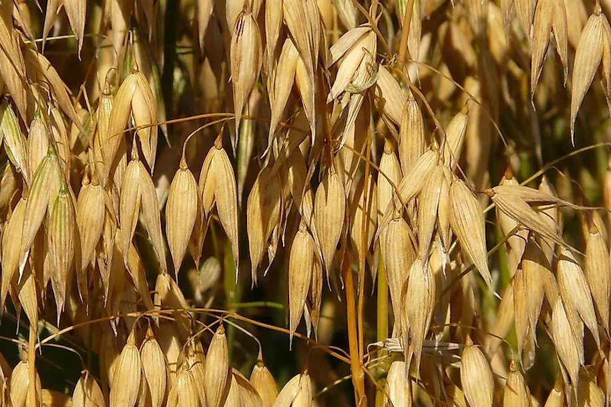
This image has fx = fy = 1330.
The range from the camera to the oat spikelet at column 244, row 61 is 0.219m.
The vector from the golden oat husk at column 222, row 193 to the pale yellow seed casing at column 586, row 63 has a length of 0.069m.
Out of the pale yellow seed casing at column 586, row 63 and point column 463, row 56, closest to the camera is the pale yellow seed casing at column 586, row 63.
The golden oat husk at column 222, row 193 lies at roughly 0.232m from the camera.
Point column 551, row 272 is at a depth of 0.231m.
